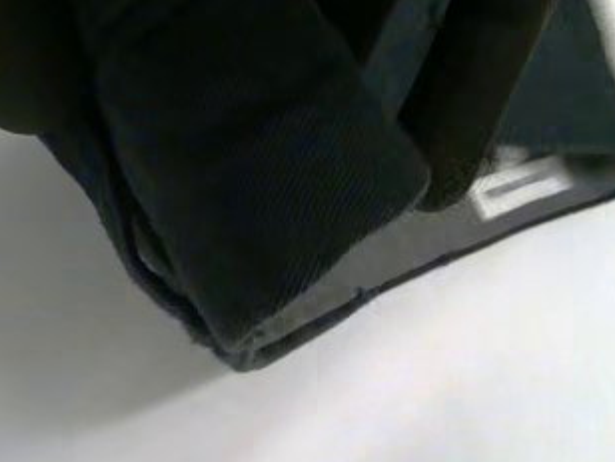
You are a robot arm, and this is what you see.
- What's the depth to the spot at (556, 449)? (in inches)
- About 12.9 inches.
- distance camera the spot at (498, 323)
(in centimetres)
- About 32.8 centimetres.
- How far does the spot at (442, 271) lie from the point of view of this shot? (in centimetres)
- About 31.9 centimetres.
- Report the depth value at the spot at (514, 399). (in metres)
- About 0.323 metres.
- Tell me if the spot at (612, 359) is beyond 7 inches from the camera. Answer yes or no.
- Yes.
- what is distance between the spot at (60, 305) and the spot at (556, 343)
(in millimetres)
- About 209 millimetres.
